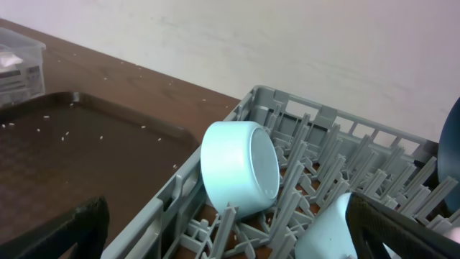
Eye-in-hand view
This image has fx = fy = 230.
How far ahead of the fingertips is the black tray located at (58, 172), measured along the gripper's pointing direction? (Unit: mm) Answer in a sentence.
The fingertips would draw level with the black tray located at (58, 172) after a forward move of 173 mm.
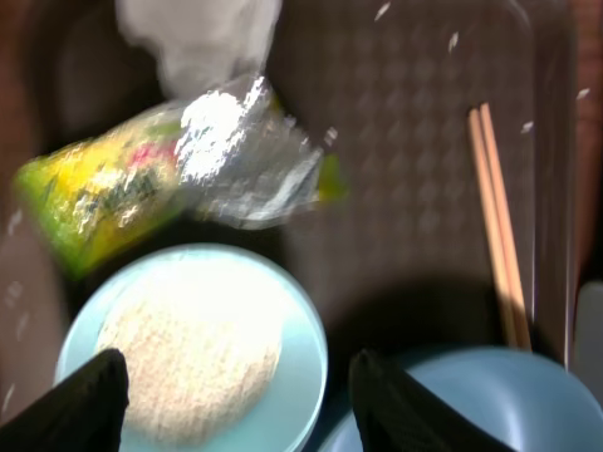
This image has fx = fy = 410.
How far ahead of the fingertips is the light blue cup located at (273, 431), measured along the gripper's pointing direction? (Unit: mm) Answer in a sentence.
The fingertips would draw level with the light blue cup located at (273, 431) after a forward move of 64 mm.
